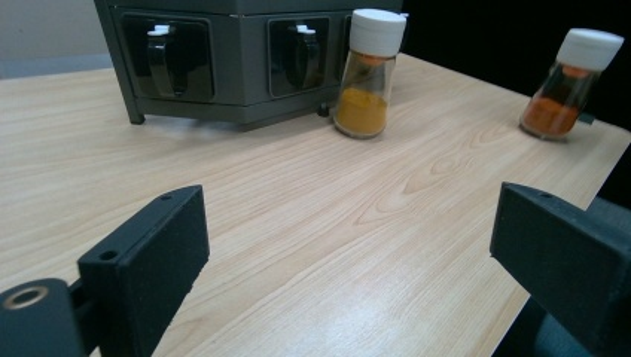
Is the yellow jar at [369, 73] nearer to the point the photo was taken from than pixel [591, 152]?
Yes

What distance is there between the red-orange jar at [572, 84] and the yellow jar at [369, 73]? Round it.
Approximately 28 cm

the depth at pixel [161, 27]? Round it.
Approximately 31 cm

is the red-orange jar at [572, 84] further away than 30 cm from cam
Yes

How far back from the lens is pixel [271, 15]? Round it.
Approximately 34 cm

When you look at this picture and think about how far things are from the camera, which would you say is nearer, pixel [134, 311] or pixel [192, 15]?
Pixel [134, 311]

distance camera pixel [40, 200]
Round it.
Approximately 27 cm

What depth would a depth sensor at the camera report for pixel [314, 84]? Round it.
Approximately 42 cm

